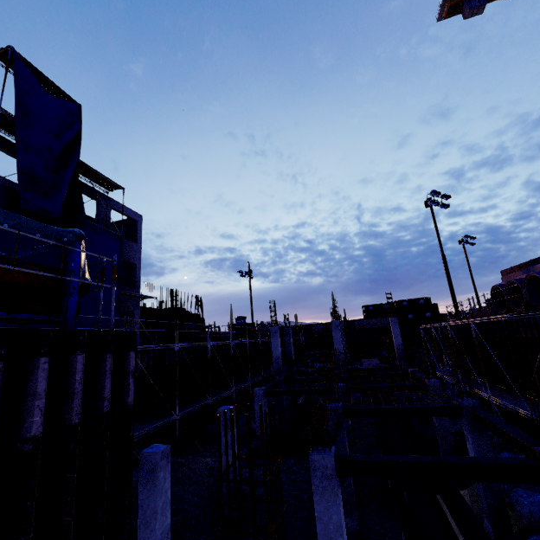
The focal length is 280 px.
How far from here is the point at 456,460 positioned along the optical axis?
6156 millimetres

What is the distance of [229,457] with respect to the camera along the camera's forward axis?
477 inches

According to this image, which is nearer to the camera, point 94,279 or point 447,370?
point 94,279

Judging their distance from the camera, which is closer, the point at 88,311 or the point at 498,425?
the point at 498,425

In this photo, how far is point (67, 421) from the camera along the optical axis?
366 cm

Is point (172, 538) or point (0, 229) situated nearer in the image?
point (172, 538)

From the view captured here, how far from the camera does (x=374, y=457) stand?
22.0 feet

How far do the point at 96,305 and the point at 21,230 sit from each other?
15281 millimetres

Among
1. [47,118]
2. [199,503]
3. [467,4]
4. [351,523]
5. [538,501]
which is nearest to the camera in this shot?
[538,501]

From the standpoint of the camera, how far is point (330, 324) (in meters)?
52.7

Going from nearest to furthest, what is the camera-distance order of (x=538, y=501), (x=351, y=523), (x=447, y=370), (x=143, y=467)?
(x=143, y=467) → (x=538, y=501) → (x=351, y=523) → (x=447, y=370)

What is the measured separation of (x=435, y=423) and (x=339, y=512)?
11.2 meters

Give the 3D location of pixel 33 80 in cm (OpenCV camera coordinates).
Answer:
(-1312, -1047, 1548)

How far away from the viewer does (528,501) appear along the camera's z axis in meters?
8.65

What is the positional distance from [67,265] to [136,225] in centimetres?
2192

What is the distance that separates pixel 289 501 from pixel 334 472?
7.87m

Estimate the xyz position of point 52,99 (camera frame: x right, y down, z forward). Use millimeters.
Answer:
(-12737, -9993, 16332)

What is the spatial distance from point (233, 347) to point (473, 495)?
71.1ft

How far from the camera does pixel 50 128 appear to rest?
15.9 meters

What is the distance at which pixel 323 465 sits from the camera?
6688mm

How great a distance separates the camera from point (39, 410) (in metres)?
3.33

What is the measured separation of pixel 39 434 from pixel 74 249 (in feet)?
8.59

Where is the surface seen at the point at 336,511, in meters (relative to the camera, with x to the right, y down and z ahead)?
(1.55, 5.64, 6.41)
